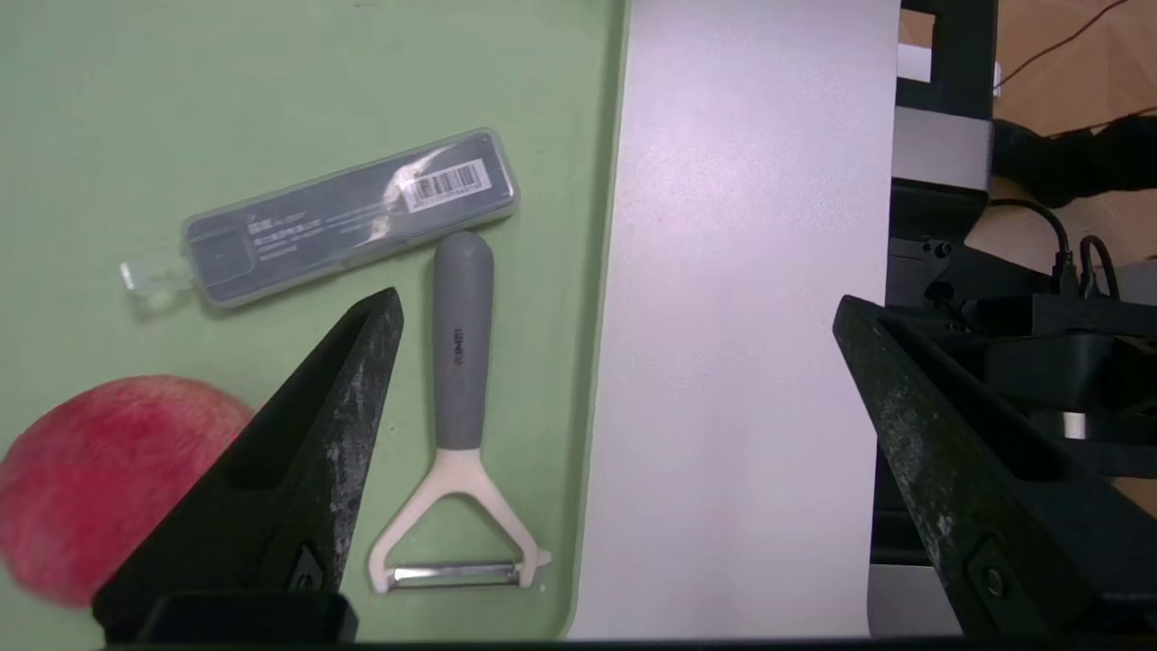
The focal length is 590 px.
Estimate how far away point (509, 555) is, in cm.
24.2
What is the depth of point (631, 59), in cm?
26.5
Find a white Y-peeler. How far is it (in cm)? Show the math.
Position in the image: (464, 259)
Opposite edges: (447, 236), (460, 586)
Apparent size = √((460 - 447)² + (586 - 236)²) = 350 px
True size ≈ 14.1 cm
Distance = focal length · true size / apparent size = 590 · 14.1 / 350 = 23.8 cm
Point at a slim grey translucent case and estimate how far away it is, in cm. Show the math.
Position in the image: (291, 236)
Opposite edges: (191, 269), (508, 163)
Apparent size = √((508 - 191)² + (269 - 163)²) = 334 px
True size ≈ 12.6 cm
Distance = focal length · true size / apparent size = 590 · 12.6 / 334 = 22.3 cm
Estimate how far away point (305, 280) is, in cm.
22.7
